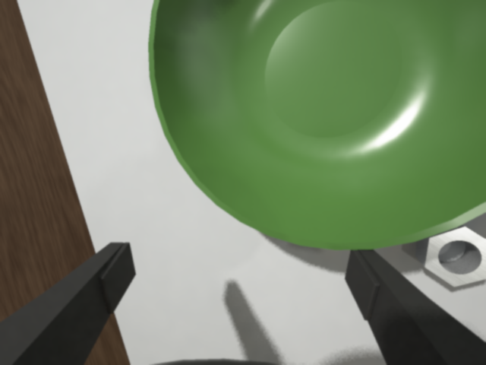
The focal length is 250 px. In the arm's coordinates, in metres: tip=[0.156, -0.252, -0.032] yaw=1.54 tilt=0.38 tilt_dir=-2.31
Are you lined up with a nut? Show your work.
Nut: at (457, 268)
Spot straight below the gripper: (266, 223)
Error right in the image ≈ 0.097 m
Error up in the image ≈ -0.009 m
Image right, in the arm's axes = (cos(yaw), sin(yaw)) = (cos(1.54), sin(1.54)) = (0.031, 1.000)
Image up, in the arm's axes = (-sin(yaw), cos(yaw)) = (-1.000, 0.031)
Move = error right * image right + error up * image up = 0.097 * (0.031, 1.000) + (-0.009) * (-1.000, 0.031) = (0.012, 0.097) m
New position = tip + move = (0.156, -0.252) + (0.012, 0.097) = (0.168, -0.155) m
Length of the move = sqrt(0.012^2 + 0.097^2) = 0.098 m
Lined up (within 0.02 m)? 0.098 >= 0.02, so no
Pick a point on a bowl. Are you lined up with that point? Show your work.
Bowl: at (327, 113)
Spot straight below the gripper: (266, 223)
Error right in the image ≈ 0.033 m
Error up in the image ≈ 0.066 m
Image right, in the arm's axes = (cos(yaw), sin(yaw)) = (cos(1.54), sin(1.54)) = (0.031, 1.000)
Image up, in the arm's axes = (-sin(yaw), cos(yaw)) = (-1.000, 0.031)
Move = error right * image right + error up * image up = 0.033 * (0.031, 1.000) + 0.066 * (-1.000, 0.031) = (-0.065, 0.035) m
New position = tip + move = (0.156, -0.252) + (-0.065, 0.035) = (0.091, -0.217) m
Length of the move = sqrt((-0.065)^2 + 0.035^2) = 0.074 m
Lined up (within 0.02 m)? 0.074 >= 0.02, so no
